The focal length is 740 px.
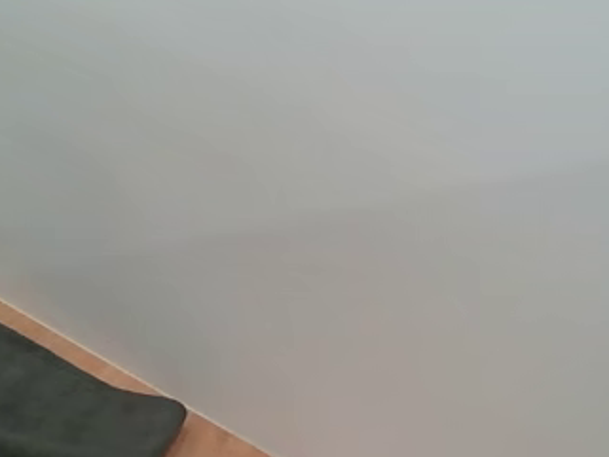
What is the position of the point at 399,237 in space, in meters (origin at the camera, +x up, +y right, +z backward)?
(-0.008, 0.071, -0.570)

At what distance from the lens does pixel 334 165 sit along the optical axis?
1.870 feet

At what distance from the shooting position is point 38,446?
0.559 metres

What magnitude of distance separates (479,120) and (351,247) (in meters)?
0.134

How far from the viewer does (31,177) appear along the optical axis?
663 mm

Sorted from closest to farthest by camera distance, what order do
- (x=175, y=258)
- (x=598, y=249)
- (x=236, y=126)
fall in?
1. (x=598, y=249)
2. (x=236, y=126)
3. (x=175, y=258)

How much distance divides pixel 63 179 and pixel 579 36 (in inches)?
16.80

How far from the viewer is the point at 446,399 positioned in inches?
23.43

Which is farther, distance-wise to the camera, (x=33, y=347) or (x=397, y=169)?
(x=33, y=347)

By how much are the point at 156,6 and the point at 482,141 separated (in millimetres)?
266

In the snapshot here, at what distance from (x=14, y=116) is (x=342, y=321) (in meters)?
0.342

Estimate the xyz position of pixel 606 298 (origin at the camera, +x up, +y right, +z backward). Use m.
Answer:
(-0.051, 0.213, -0.535)

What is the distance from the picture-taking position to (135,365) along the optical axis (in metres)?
0.688

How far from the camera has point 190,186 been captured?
0.614 m

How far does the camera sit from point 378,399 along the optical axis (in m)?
0.614

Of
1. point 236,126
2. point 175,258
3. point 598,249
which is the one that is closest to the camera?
point 598,249

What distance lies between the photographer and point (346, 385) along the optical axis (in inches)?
24.45

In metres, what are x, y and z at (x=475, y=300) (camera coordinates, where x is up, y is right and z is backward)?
(-0.056, 0.128, -0.565)

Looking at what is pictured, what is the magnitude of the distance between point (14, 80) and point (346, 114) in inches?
11.76

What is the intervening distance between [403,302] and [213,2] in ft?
0.884

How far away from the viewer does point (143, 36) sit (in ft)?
1.933

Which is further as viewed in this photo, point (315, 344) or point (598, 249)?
point (315, 344)
